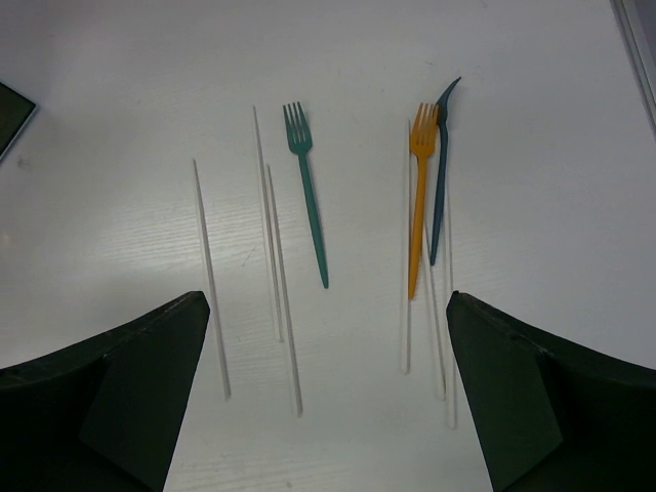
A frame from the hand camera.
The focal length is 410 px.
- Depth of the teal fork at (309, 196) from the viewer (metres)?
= 0.380
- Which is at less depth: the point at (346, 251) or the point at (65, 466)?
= point at (65, 466)
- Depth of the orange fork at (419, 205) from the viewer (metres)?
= 0.361
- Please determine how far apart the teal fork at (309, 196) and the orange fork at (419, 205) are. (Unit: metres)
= 0.102
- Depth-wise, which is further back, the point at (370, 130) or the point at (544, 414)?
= point at (370, 130)
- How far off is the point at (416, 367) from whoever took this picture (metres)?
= 0.347
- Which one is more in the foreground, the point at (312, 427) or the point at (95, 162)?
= point at (312, 427)
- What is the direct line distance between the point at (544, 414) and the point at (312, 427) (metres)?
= 0.300
